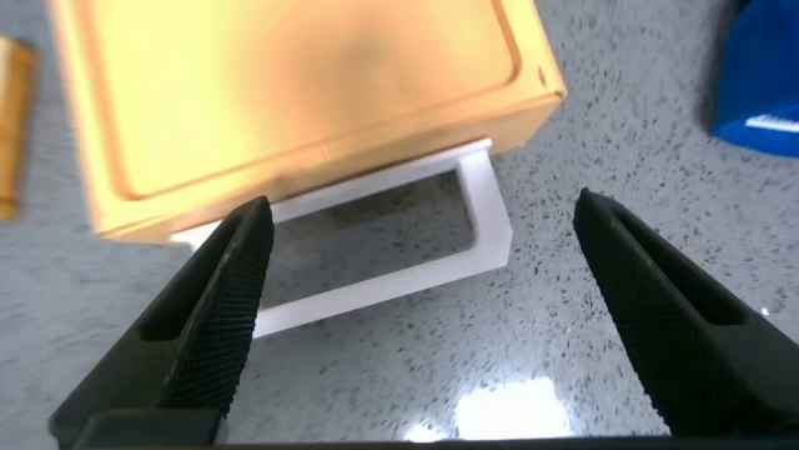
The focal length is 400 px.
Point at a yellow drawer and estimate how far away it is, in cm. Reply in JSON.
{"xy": [300, 106], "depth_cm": 16.4}
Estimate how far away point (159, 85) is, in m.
0.17
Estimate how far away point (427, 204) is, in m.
0.23
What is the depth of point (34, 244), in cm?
24.7
